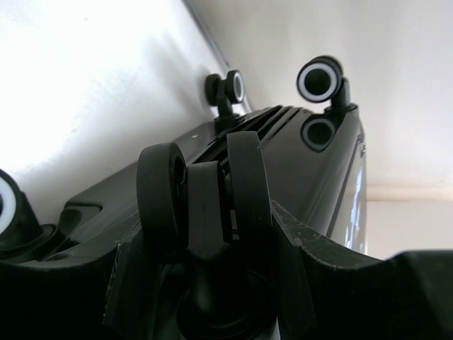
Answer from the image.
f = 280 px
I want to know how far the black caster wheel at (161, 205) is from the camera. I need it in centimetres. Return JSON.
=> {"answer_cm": 10.0}
